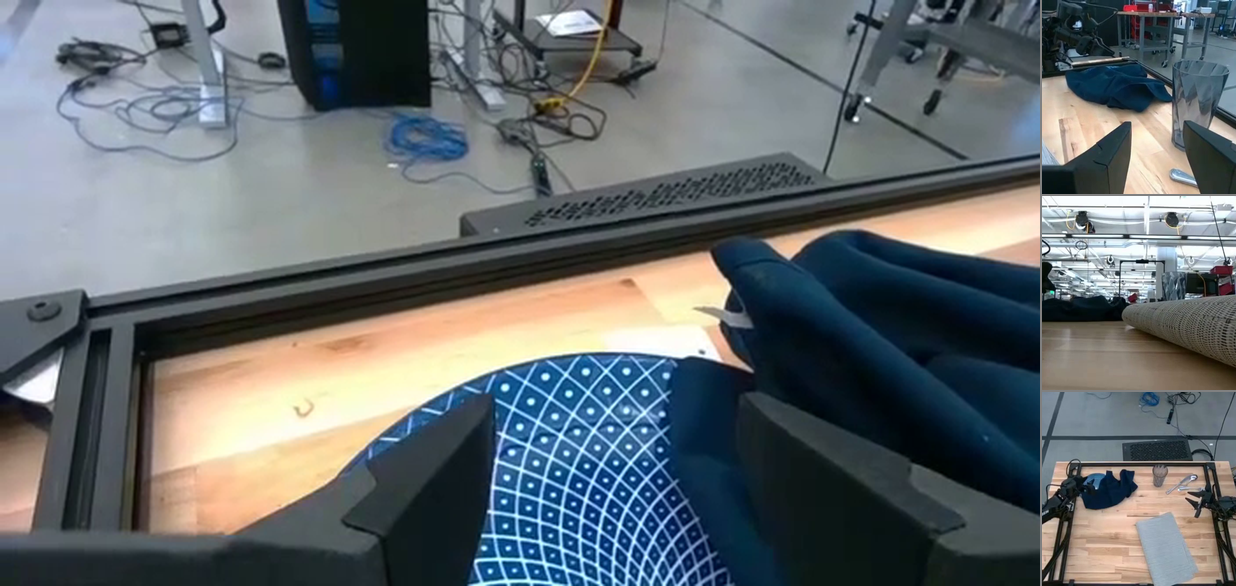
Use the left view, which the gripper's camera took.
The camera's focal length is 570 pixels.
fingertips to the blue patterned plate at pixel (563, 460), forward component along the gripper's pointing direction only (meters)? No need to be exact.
Around 0.07 m forward.

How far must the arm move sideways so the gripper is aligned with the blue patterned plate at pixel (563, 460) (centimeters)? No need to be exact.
Looks like 1 cm to the left.

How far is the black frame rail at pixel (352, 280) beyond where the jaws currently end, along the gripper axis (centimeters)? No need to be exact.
14 cm in the pointing direction.

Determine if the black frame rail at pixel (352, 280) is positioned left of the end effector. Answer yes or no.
Yes.

